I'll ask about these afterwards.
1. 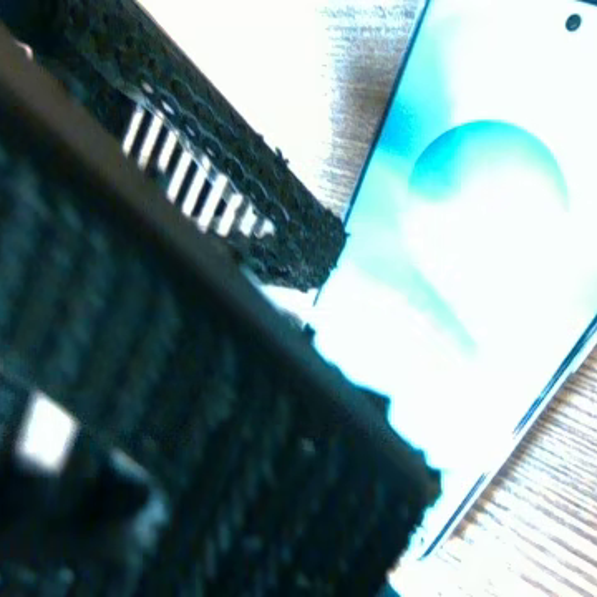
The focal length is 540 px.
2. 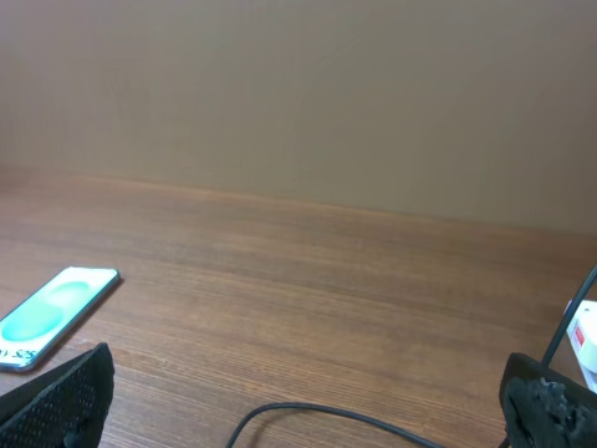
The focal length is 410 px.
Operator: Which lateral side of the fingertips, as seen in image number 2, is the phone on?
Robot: left
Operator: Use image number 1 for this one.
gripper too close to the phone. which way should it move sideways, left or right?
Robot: left
